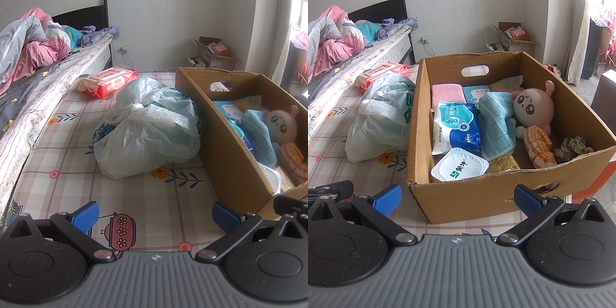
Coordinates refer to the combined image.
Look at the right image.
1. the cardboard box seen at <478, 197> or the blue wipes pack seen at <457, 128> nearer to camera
the cardboard box
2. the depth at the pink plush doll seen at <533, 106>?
32.5 centimeters
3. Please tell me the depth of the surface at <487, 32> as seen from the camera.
169.5 centimeters
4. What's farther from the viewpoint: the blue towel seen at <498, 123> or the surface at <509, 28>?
the surface at <509, 28>
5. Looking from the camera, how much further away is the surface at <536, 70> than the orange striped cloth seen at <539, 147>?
9.4 centimeters
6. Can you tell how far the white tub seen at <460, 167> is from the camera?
24.6 centimeters
